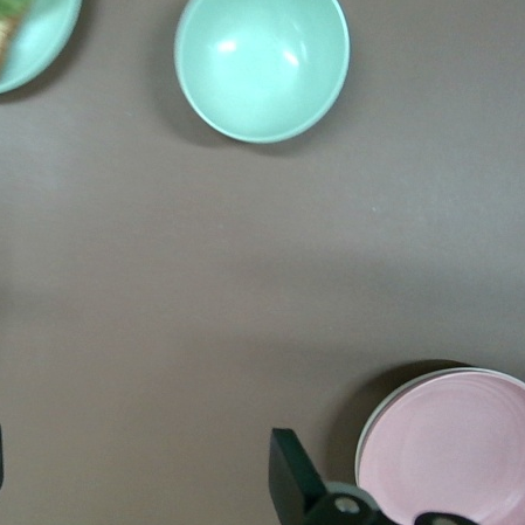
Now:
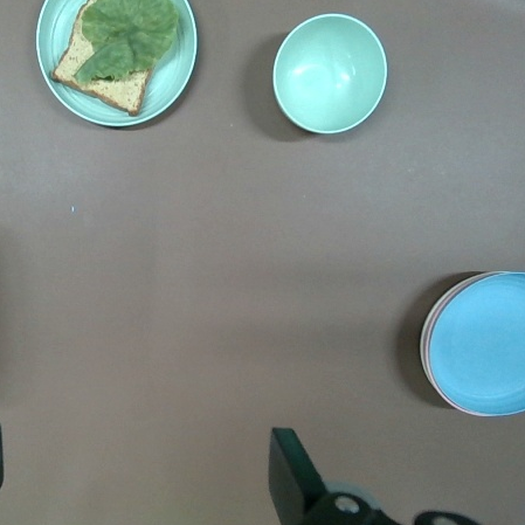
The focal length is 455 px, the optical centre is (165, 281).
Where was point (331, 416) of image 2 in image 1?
[230, 521]
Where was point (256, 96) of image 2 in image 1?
[167, 76]
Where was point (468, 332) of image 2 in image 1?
[427, 439]
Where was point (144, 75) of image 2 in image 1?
[4, 26]
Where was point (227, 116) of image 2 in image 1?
[123, 99]
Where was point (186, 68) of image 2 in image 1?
[67, 24]
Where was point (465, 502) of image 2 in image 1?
out of view
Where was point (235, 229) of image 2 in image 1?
[122, 259]
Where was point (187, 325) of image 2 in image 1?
[48, 378]
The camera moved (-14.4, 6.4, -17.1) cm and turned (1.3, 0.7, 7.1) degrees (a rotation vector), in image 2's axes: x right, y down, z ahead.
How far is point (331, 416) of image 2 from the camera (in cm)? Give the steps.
Match in image 1: (230, 521)
Lens distortion: small
With the camera's turn undone = (230, 521) rotated by (-1.3, -0.7, -7.1) degrees = (255, 524)
Parallax in y = 524 - 416 = 108 px
Pixels from centre = 524 - 281 = 243 px
Depth = (focal length * move down - pixels from centre * move ahead) / parallax = (455 * 6.4 - 243 * (-17.1)) / 108 = (2912 - (-4155.3)) / 108 = 7067.3 / 108 = 65.4 cm
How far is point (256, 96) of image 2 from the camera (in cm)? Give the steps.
Match in image 1: (167, 76)
Lens distortion: small
With the camera's turn undone = (167, 76) rotated by (-1.3, -0.7, -7.1) degrees = (137, 90)
Parallax in x = 137 - 256 = -119 px
Pixels from centre = 137 - 165 = -28 px
Depth = (focal length * move right - pixels from centre * move ahead) / parallax = (455 * (-14.4) - (-28) * (-17.1)) / (-119) = (-6552 - 478.8) / (-119) = -7030.8 / (-119) = 59.1 cm
